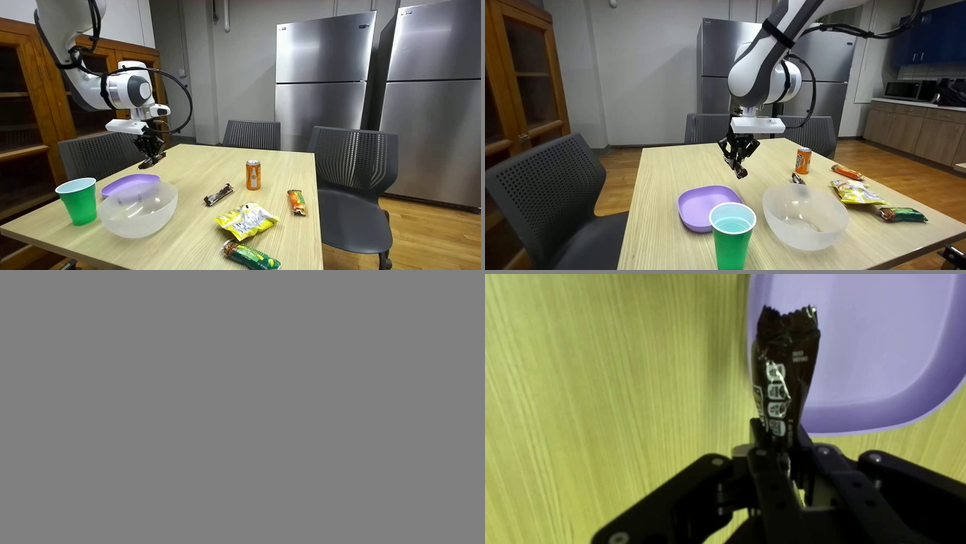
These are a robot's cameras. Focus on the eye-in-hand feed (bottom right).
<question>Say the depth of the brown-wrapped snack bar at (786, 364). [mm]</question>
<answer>129 mm.</answer>
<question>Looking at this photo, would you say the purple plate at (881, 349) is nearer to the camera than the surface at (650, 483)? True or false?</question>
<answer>True.</answer>
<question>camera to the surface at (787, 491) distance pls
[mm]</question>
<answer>93 mm.</answer>
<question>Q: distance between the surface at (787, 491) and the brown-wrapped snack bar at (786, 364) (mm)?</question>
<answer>57 mm.</answer>
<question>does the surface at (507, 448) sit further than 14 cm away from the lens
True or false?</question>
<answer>True.</answer>
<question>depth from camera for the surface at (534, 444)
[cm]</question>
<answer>29.3 cm.</answer>
